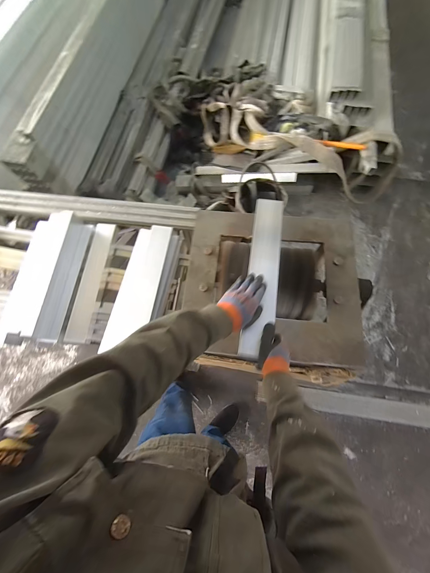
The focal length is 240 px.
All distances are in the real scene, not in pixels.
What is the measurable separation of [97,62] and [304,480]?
2.432 meters

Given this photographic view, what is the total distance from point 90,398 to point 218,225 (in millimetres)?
706

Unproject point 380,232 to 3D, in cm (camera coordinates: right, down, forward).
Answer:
(115.9, -37.3, 168.4)

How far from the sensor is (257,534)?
25.7 cm

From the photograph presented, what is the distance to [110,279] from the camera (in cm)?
103.3

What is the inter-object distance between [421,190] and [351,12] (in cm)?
119.9

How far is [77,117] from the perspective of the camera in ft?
5.306

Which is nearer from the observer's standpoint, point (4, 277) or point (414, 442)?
point (414, 442)

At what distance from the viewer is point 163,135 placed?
185.1cm

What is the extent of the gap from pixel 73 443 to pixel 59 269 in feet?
2.817

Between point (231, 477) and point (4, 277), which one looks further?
point (4, 277)

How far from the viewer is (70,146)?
1.600 meters

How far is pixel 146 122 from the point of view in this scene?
1929 millimetres

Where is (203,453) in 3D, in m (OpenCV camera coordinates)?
(-0.025, 0.378, 0.541)

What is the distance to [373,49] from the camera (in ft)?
5.283

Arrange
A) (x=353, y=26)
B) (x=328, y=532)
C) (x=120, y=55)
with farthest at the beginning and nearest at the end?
(x=120, y=55) → (x=353, y=26) → (x=328, y=532)

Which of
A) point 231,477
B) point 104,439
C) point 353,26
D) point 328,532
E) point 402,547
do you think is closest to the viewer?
point 104,439

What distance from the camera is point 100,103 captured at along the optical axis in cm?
179.3

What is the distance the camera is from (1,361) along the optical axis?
1486 mm

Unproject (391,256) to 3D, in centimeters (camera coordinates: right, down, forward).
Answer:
(119.0, -20.3, 161.5)

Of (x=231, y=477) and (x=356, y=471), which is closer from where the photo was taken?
(x=231, y=477)

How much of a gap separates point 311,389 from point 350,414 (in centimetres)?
25.6

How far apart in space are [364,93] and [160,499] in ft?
6.242
